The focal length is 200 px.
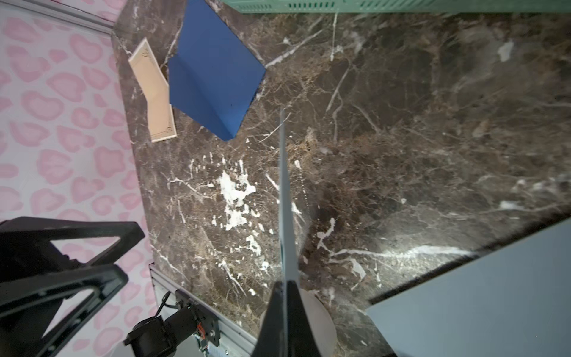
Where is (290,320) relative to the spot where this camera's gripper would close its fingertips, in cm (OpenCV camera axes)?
(0.2, -0.5, -2.6)

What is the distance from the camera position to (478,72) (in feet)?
0.48

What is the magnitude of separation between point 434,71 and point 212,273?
0.48 meters

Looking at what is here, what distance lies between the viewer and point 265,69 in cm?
26.3

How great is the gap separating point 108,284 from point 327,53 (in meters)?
0.25

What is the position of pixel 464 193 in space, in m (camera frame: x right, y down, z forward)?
(0.146, 0.011, 0.160)

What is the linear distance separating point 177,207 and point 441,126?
528 mm

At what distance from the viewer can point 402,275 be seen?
199mm

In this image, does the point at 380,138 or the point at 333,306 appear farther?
the point at 333,306

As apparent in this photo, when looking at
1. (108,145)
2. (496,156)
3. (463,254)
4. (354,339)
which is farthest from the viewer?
(108,145)

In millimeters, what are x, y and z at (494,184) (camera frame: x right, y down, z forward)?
(159, 4, 149)

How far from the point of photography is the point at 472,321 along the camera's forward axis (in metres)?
0.17

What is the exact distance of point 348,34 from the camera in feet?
0.64

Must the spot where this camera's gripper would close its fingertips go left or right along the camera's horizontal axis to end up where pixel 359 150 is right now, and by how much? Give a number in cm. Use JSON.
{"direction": "right", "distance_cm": 7.8}

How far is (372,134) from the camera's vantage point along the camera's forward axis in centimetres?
19.6

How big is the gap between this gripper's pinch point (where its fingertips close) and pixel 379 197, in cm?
14.7

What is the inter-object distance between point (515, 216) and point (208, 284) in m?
0.51

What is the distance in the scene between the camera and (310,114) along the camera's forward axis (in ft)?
0.77

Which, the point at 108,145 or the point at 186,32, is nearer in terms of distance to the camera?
the point at 186,32

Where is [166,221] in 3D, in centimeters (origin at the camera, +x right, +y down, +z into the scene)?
(-32.6, 10.9, 55.7)

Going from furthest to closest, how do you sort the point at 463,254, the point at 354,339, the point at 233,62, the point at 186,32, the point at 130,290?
1. the point at 130,290
2. the point at 186,32
3. the point at 233,62
4. the point at 354,339
5. the point at 463,254

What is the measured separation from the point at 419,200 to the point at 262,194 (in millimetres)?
199

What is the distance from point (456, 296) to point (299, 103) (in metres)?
0.23

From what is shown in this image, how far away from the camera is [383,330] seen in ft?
0.69

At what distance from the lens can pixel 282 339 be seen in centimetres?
6.3

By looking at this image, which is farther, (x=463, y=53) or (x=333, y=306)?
(x=333, y=306)

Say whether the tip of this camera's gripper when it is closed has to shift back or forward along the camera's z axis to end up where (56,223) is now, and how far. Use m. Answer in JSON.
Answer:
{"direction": "forward", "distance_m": 0.038}
